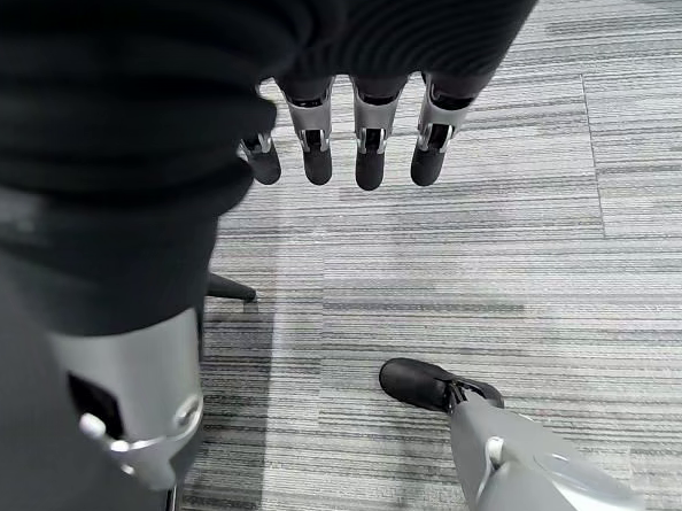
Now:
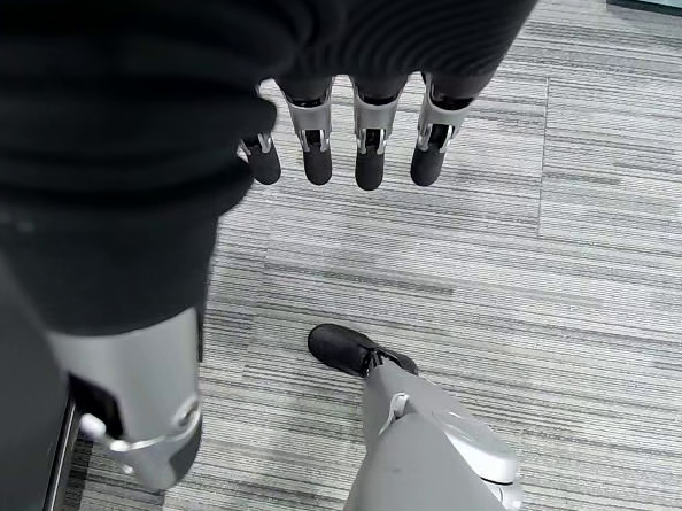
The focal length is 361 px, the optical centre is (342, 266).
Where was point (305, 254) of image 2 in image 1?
[362, 289]
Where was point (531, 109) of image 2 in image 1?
[569, 108]
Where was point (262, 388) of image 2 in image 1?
[340, 434]
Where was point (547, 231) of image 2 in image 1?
[613, 230]
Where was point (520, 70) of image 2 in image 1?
[551, 72]
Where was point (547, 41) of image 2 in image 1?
[572, 39]
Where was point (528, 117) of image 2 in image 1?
[569, 117]
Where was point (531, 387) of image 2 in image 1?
[630, 401]
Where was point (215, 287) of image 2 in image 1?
[278, 335]
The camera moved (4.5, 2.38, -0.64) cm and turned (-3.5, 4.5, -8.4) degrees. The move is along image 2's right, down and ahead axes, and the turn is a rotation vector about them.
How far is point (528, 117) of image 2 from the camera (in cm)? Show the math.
In image 1: (569, 117)
Lens distortion: small
With the camera's turn undone = (569, 117) rotated by (3.5, -4.5, 8.4) degrees = (556, 131)
Parallax in x = 556 − 528 = 28 px
Pixels from centre = 556 − 342 = 214 px
Depth = (focal length × move right − pixels from centre × move ahead) / parallax = (361 × 4.5 − 214 × (-0.64)) / 28 = (1624.5 − (-136.96)) / 28 = 1761.46 / 28 = 62.9 cm
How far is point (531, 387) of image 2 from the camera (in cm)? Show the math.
In image 1: (630, 401)
Lens distortion: small
With the camera's turn undone = (630, 401) rotated by (3.5, -4.5, 8.4) degrees = (562, 405)
Parallax in x = 562 − 531 = 31 px
Pixels from centre = 562 − 342 = 220 px
Depth = (focal length × move right − pixels from centre × move ahead) / parallax = (361 × 4.5 − 220 × (-0.64)) / 31 = (1624.5 − (-140.8)) / 31 = 1765.3 / 31 = 56.9 cm
